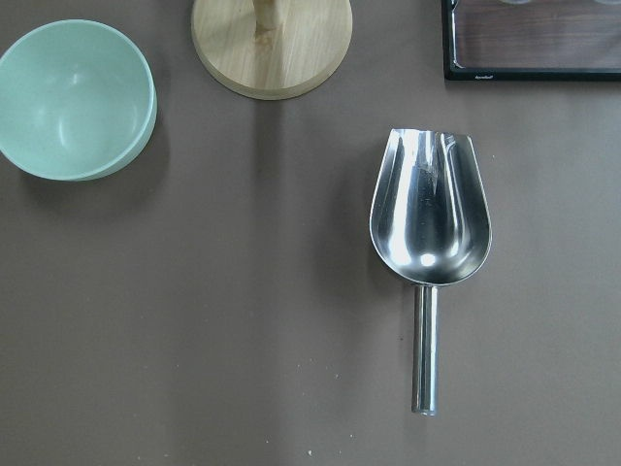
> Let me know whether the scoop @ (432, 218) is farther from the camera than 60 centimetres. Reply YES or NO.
NO
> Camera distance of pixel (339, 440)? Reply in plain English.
The estimated depth of pixel (339, 440) from the camera is 37.5 centimetres.
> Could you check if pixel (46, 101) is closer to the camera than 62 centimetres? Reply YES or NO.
YES
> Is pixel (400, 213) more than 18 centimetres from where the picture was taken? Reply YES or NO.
YES
